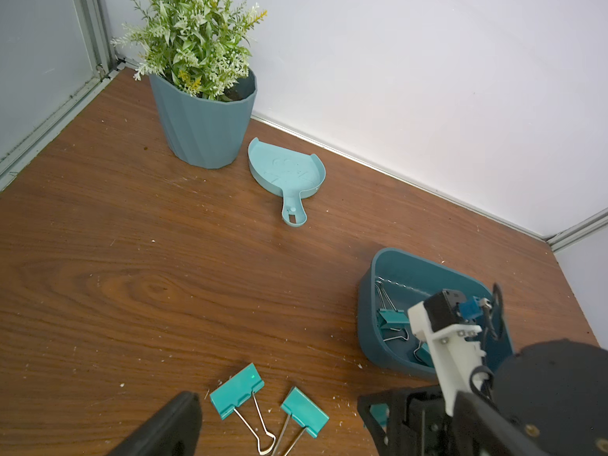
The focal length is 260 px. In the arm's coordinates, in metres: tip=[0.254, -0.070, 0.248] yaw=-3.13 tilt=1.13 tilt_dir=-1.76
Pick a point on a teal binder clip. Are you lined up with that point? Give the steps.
Teal binder clip: pixel (240, 388)
Going straight down, the gripper lands at: (231, 428)
Error right in the picture: about 0.000 m
Error up in the picture: about 0.033 m
Picture right, in the arm's axes = (cos(yaw), sin(yaw)) = (cos(-3.13), sin(-3.13)) = (-1.000, -0.012)
Picture up, in the arm's axes = (-sin(yaw), cos(yaw)) = (0.012, -1.000)
Move = error right * picture right + error up * picture up = 0.000 * (-1.000, -0.012) + 0.033 * (0.012, -1.000) = (0.000, -0.033) m
Goal = tip + move = (0.254, -0.070) + (0.000, -0.033) = (0.254, -0.103) m
Length of the move = sqrt(0.000^2 + (-0.033)^2) = 0.033 m
Lined up (within 0.02 m)? 0.033 >= 0.02, so no
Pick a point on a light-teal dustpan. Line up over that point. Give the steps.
Light-teal dustpan: pixel (289, 173)
Going straight down, the gripper lands at: (231, 428)
Error right in the picture: about 0.031 m
Error up in the picture: about 0.366 m
Picture right, in the arm's axes = (cos(yaw), sin(yaw)) = (cos(-3.13), sin(-3.13)) = (-1.000, -0.012)
Picture up, in the arm's axes = (-sin(yaw), cos(yaw)) = (0.012, -1.000)
Move = error right * picture right + error up * picture up = 0.031 * (-1.000, -0.012) + 0.366 * (0.012, -1.000) = (-0.027, -0.366) m
Goal = tip + move = (0.254, -0.070) + (-0.027, -0.366) = (0.227, -0.436) m
Length of the move = sqrt((-0.027)^2 + (-0.366)^2) = 0.367 m
Lined up before the move (within 0.02 m)? 0.367 >= 0.02, so no
